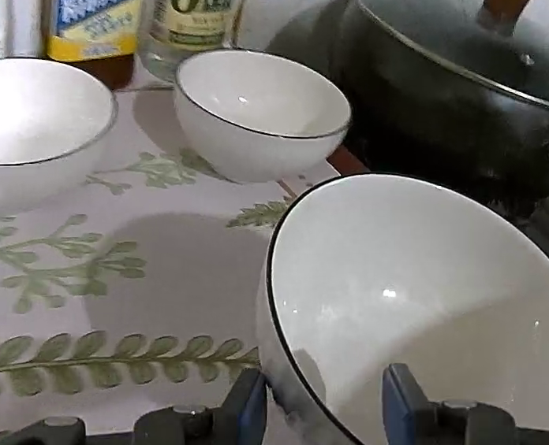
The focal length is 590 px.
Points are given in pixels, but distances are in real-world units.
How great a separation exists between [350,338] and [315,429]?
0.066m

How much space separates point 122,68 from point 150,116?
0.051 meters

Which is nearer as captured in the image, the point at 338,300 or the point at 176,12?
the point at 338,300

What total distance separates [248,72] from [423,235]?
0.833 ft

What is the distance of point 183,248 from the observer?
13.30 inches

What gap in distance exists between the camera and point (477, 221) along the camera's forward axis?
212 millimetres

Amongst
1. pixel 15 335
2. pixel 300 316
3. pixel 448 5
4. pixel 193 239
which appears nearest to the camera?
pixel 300 316

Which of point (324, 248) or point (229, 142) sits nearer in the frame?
point (324, 248)

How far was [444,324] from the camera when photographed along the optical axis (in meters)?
0.209

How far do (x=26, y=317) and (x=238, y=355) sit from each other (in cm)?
10.9

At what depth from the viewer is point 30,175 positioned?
276 millimetres

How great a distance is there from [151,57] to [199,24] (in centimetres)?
5.1

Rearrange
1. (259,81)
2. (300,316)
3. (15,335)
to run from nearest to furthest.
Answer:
1. (300,316)
2. (15,335)
3. (259,81)

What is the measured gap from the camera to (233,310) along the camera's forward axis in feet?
1.018

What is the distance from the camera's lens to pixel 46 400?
0.242 m

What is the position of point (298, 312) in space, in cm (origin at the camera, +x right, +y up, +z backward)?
(0.8, -2.9, -18.9)

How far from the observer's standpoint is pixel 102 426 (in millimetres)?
240

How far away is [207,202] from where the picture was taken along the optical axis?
0.376m

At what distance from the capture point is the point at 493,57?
41.3cm

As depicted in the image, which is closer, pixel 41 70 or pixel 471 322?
pixel 471 322

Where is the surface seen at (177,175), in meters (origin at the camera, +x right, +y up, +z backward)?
(-0.065, 0.032, -0.389)

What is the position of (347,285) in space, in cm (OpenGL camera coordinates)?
(2.5, -2.2, -20.3)

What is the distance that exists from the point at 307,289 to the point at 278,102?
264 mm
